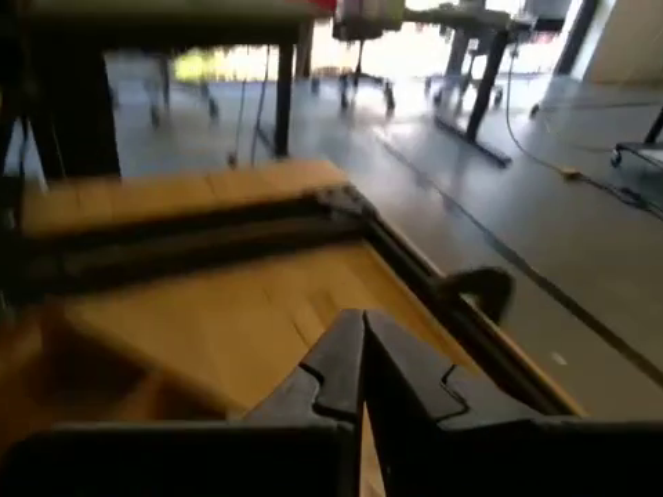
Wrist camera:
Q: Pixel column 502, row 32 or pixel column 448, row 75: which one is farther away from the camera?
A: Pixel column 448, row 75.
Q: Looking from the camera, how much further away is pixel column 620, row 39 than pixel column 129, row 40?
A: 3.38 meters.
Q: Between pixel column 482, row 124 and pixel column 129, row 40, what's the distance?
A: 3.09 meters.
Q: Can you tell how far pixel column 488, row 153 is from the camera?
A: 2.87 meters.
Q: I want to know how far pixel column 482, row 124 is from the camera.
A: 3.28 meters.
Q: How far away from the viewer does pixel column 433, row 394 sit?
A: 0.07 meters.
